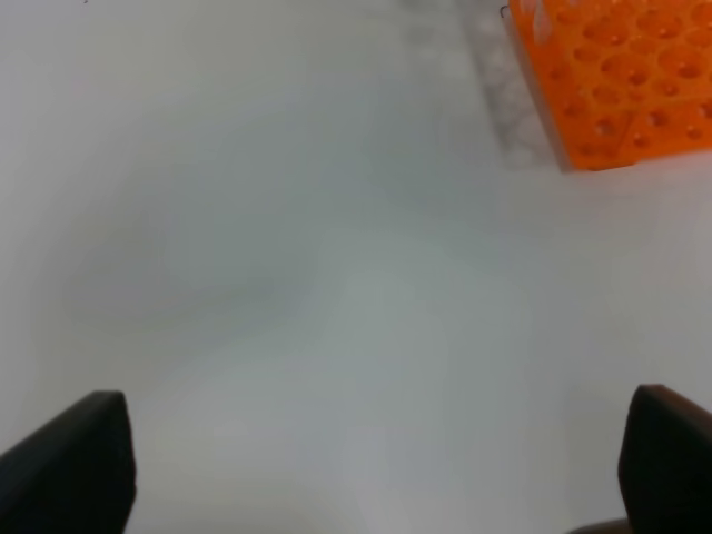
more distant of the point at (193,503) / the point at (393,115): point at (393,115)
more distant of the point at (531,424) / the point at (487,102): point at (487,102)
the point at (612,300) distance to camera (centimetres): 38.1
the point at (383,333) depth (centimetres): 37.4
the point at (487,102) to the point at (297,446) dist (centimetres): 25.8
the point at (297,446) distance from viewpoint (centimetres): 34.3
